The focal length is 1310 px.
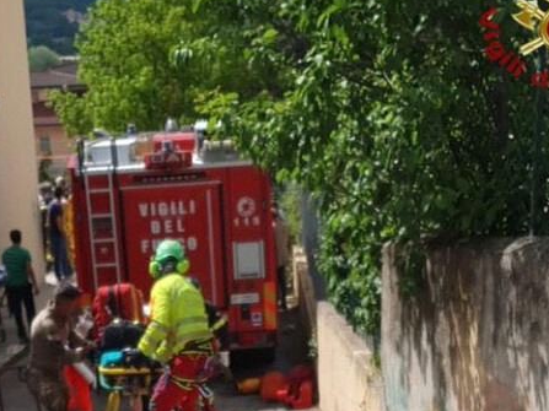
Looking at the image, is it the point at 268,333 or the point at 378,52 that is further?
the point at 268,333

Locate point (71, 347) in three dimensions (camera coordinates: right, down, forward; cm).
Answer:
(-169, 119, 1091)

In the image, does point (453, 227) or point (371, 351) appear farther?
point (371, 351)

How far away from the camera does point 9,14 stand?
69.4ft

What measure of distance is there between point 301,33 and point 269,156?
0.69 meters

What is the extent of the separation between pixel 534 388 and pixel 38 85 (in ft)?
241

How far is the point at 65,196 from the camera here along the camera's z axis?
24474 mm

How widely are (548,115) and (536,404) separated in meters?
1.48

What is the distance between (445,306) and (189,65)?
6.23 feet

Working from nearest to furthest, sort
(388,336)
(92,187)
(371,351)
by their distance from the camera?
(388,336) → (371,351) → (92,187)

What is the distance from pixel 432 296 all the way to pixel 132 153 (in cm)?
832

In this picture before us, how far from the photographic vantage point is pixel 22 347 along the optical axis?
661 inches

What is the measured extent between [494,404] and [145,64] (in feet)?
63.3

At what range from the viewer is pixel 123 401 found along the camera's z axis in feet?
45.4

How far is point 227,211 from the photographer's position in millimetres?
14512

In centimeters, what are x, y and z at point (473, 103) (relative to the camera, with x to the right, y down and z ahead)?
(99, -51, 662)

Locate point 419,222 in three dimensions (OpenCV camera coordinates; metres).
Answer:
(0.73, 0.09, 6.72)

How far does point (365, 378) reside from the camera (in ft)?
31.1

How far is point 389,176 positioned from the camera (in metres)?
6.68

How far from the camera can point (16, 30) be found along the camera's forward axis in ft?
70.3

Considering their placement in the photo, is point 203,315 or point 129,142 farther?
point 129,142

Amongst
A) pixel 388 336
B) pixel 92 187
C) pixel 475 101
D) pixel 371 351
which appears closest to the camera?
pixel 475 101

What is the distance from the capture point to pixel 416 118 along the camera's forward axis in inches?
248
